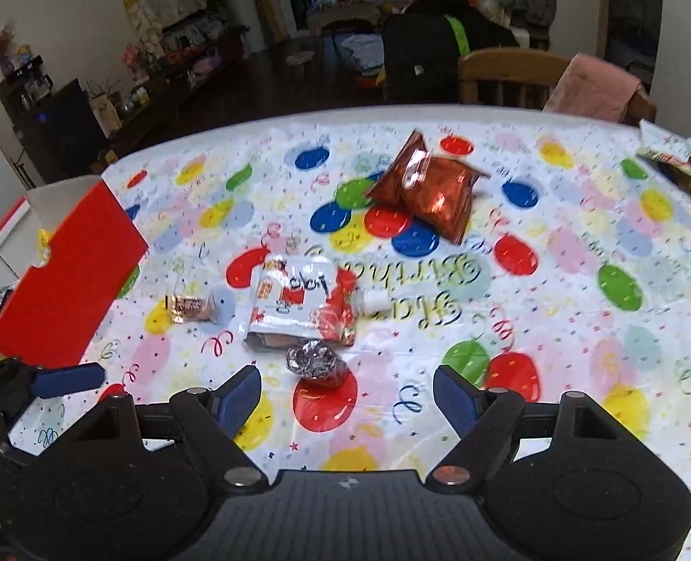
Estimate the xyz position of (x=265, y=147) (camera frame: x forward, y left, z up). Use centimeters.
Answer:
(45.4, 10.9, 18.1)

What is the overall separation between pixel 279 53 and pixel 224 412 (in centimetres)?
436.6

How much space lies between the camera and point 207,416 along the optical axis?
7.7 cm

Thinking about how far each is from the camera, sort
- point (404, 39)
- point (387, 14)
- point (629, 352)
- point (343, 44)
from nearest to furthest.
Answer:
point (629, 352) < point (404, 39) < point (343, 44) < point (387, 14)

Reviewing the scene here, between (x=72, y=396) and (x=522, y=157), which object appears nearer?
(x=72, y=396)

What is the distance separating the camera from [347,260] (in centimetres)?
30.2

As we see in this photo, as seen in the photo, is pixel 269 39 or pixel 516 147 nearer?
pixel 516 147

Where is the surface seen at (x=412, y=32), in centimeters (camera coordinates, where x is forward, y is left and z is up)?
(138.2, -31.8, 119.4)

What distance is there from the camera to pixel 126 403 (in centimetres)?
7.6

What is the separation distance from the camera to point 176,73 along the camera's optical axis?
2.57 metres

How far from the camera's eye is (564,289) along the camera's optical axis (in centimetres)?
24.3

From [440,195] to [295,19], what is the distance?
495.0cm

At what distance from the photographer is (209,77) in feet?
9.94

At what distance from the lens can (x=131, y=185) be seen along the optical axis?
493 millimetres

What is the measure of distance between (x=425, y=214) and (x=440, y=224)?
16 millimetres

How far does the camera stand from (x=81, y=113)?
5.388ft

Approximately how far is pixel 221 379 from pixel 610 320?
0.30 meters
